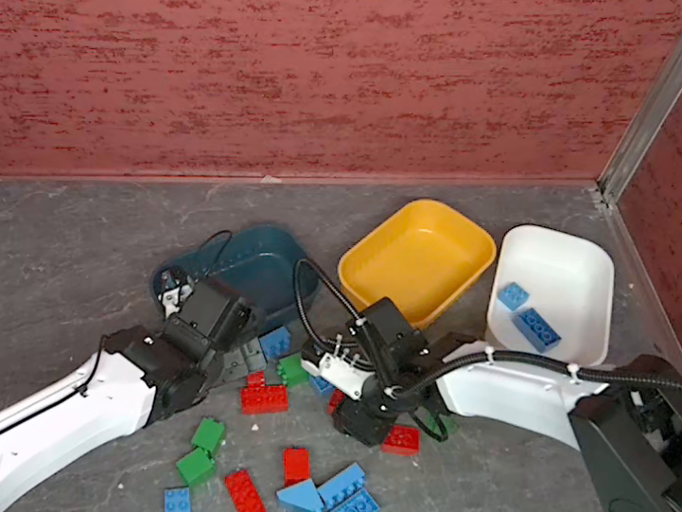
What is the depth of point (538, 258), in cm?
109.2
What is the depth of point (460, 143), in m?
1.198
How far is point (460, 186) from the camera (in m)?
1.241
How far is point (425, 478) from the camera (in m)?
0.903
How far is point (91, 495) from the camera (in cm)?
88.6
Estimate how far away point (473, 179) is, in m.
1.267
